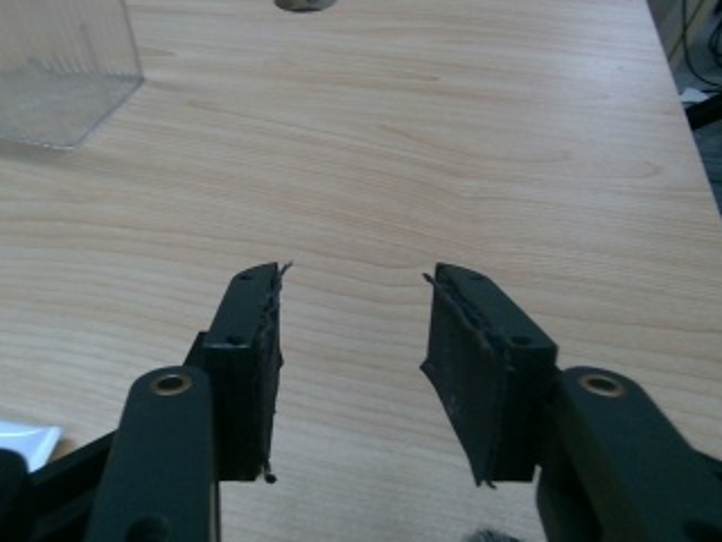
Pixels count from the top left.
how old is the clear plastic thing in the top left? can't tell from the photo
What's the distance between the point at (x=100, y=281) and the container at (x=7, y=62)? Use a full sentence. As the crow flies, the point at (x=100, y=281) to the container at (x=7, y=62) is 4.8 inches.
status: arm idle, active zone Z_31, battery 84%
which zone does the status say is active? Z_31
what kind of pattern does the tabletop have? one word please woodgrain
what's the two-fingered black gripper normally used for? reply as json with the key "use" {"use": "grabbing and holding objects"}
